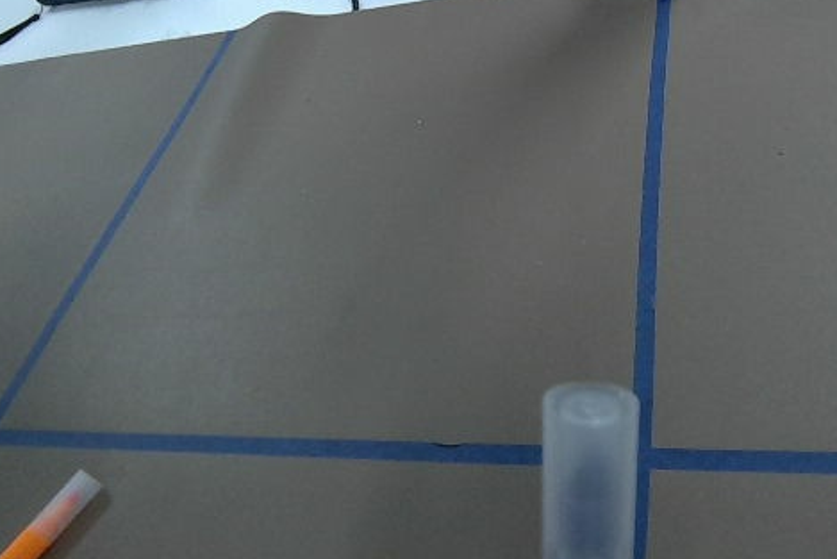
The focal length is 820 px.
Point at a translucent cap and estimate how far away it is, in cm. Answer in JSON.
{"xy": [588, 418], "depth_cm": 15.0}
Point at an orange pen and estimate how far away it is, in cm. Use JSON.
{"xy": [40, 534], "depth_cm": 40.1}
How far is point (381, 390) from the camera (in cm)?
42.7
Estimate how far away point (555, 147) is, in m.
0.547
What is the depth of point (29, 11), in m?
1.025
